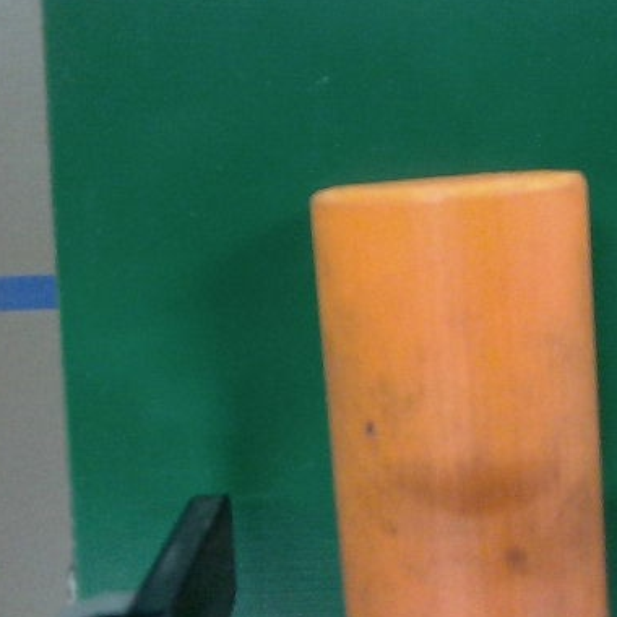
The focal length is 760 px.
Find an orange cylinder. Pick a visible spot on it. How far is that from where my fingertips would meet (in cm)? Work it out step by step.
Where the fingertips would meet: pixel (456, 509), depth ≈ 16.0 cm
Orange cylinder: pixel (457, 366), depth ≈ 11.8 cm
Forward = object depth - fingertip depth = 11.8 - 16.0 = -4.2 cm
Right of the fingertips ≈ -0.3 cm
Down from the fingertips ≈ -3.8 cm
Distance = √(forward² + right² + down²) = √((-4.2)² + (-0.3)² + (-3.8)²) = 5.7 cm
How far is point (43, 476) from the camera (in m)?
0.224
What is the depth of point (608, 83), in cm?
14.2
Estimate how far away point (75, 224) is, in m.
0.141
